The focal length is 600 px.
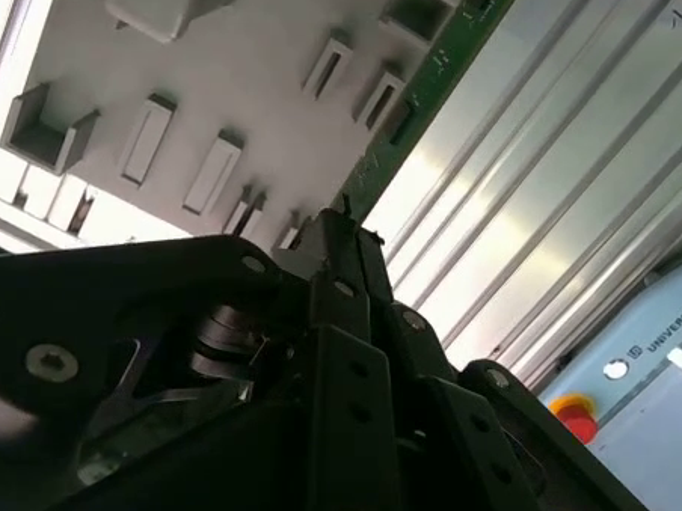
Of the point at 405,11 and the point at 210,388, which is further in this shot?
the point at 405,11

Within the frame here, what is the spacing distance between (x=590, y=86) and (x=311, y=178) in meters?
0.181

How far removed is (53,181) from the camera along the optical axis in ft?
1.291

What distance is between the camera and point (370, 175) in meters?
0.181

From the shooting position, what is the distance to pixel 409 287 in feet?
1.443

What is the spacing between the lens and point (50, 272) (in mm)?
86

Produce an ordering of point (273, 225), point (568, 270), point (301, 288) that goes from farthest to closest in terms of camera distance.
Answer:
point (568, 270), point (273, 225), point (301, 288)

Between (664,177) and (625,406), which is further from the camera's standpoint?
(625,406)

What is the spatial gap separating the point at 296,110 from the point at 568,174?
0.603 ft

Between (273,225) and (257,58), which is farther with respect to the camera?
(273,225)

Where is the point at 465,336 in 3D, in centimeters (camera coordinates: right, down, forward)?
(9.4, 6.2, 46.0)

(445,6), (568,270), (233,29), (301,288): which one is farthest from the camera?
(568,270)

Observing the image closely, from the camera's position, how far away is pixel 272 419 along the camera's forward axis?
0.085 meters

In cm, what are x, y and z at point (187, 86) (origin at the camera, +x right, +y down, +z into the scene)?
(-9.3, -10.2, 36.2)

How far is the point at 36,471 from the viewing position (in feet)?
0.226

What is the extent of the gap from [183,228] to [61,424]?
34.6 centimetres

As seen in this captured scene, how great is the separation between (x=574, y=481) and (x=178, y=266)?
0.258ft

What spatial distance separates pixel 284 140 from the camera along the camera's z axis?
14.95 inches

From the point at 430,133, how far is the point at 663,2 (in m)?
0.148

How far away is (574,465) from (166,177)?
332 millimetres

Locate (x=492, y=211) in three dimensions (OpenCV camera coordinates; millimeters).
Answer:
(103, -29, 416)

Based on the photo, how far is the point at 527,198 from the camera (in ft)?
1.353

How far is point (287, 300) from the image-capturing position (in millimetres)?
120
